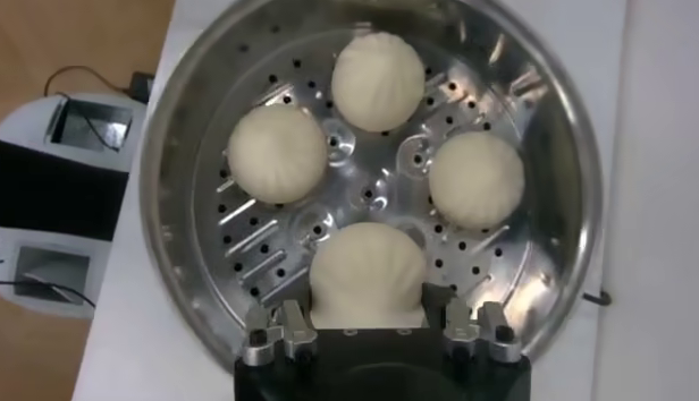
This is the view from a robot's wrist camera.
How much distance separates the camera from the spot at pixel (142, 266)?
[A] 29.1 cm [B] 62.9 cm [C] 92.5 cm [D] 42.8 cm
[D]
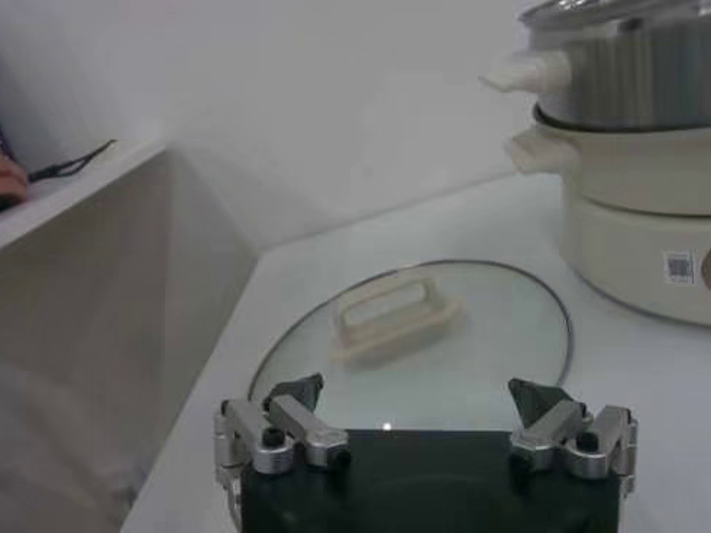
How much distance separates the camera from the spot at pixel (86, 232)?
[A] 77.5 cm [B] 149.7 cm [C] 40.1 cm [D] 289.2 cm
[A]
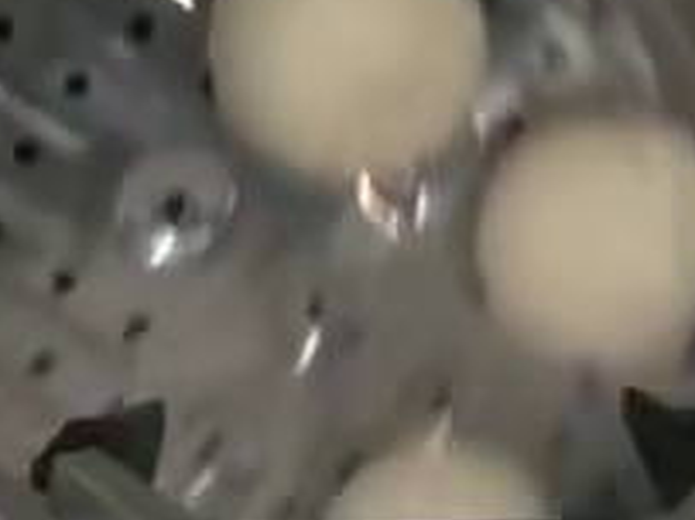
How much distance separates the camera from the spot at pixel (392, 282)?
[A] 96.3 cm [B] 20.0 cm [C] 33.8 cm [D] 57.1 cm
[C]
